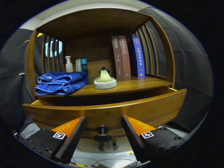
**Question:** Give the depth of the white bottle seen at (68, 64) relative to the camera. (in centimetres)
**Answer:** Its depth is about 38.4 centimetres.

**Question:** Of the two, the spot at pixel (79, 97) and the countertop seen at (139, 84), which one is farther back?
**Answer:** That would be the countertop seen at (139, 84).

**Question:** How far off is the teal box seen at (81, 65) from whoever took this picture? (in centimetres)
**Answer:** It's roughly 39.6 centimetres from the lens.

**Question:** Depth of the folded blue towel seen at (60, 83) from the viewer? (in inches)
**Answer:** About 7.7 inches.

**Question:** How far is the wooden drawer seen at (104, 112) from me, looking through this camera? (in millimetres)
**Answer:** It's 133 millimetres away.

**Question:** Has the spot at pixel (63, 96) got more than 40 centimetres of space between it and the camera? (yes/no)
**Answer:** No

